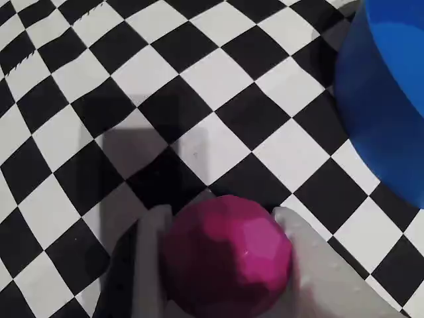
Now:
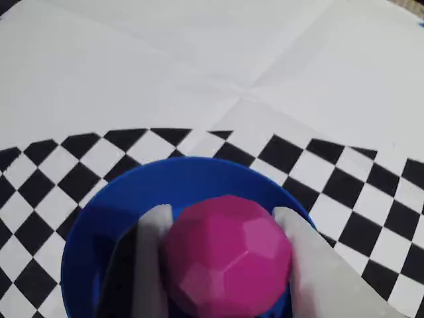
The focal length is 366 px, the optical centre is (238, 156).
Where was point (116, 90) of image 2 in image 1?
out of view
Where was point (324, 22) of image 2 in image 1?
out of view
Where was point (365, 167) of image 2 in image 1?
out of view
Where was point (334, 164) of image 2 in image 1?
out of view
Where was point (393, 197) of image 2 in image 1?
out of view
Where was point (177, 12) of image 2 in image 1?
out of view
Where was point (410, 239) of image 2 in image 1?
out of view
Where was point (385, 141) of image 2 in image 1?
out of view
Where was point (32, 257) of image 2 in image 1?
[254, 26]
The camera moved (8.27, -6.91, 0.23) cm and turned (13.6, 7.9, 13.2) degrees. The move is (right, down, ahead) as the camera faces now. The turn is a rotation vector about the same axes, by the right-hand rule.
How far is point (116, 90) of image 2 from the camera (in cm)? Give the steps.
In image 1: out of view, so can't triangulate
Estimated depth ~ 22.2 cm
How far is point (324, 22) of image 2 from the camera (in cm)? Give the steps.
In image 1: out of view, so can't triangulate
Estimated depth ~ 28.6 cm
